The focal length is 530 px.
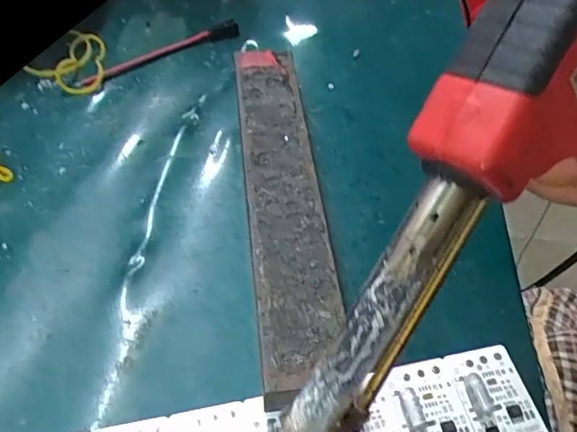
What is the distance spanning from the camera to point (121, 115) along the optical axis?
278mm

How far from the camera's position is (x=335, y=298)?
19.4 centimetres

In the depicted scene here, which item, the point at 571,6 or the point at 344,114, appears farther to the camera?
the point at 344,114

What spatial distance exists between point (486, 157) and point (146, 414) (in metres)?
0.137

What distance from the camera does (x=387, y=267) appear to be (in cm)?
14.1

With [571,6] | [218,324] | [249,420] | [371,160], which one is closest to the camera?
[571,6]

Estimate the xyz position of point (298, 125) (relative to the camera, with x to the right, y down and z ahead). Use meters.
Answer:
(0.005, -0.043, 0.253)

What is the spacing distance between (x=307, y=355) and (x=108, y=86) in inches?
7.74

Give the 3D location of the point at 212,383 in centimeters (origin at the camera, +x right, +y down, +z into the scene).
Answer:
(-2.7, 6.0, 19.0)

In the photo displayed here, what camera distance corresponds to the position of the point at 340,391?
0.142 meters

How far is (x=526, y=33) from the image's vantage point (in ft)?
0.420

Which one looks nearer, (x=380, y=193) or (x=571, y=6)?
(x=571, y=6)

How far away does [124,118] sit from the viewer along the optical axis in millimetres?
277

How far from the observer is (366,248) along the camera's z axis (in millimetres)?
234

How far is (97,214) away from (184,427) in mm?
105

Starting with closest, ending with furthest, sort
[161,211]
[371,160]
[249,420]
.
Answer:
[249,420] < [161,211] < [371,160]

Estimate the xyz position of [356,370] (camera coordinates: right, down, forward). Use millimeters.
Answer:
(18, 41, 142)

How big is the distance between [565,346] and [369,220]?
0.154 metres

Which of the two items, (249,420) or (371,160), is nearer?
(249,420)

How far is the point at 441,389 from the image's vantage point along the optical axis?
19.4cm

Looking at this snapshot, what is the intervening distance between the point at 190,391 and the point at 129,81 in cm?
18.4

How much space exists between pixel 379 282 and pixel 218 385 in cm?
8.1

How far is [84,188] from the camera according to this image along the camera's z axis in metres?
0.246
